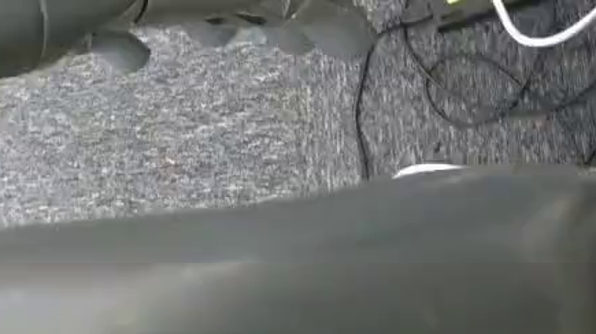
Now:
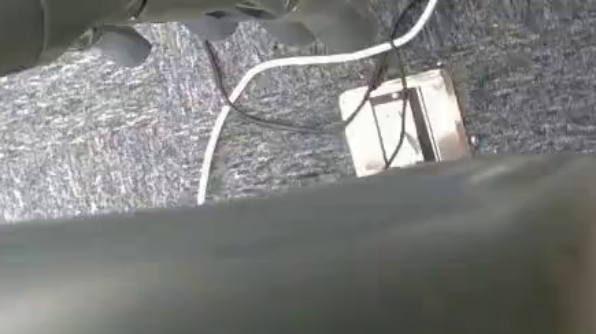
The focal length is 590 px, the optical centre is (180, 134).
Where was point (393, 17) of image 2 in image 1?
[591, 141]
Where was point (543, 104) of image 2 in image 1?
out of view
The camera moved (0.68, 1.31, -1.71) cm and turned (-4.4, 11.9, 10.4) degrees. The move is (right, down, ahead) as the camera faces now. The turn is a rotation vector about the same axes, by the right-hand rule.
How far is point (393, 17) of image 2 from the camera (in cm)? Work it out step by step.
Same point in image 1: (591, 141)
Lens distortion: too large to triangulate
Depth ≈ 24.7 cm
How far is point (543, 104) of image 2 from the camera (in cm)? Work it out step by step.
Same point in image 1: out of view, so can't triangulate
Depth ≈ 22.9 cm
